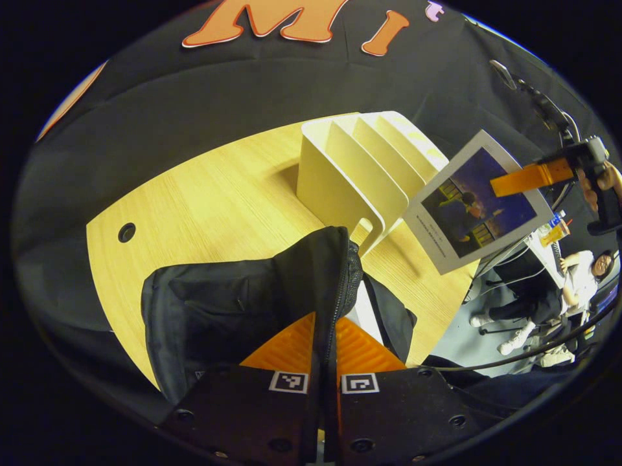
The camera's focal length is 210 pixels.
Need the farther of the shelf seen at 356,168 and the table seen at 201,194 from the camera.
The table.

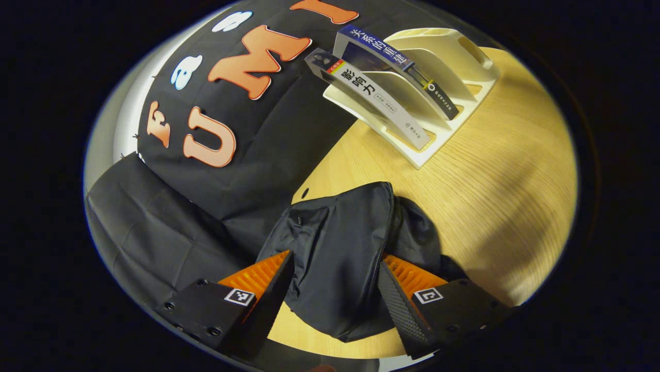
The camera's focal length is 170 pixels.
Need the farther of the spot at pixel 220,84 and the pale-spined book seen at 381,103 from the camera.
The spot at pixel 220,84.

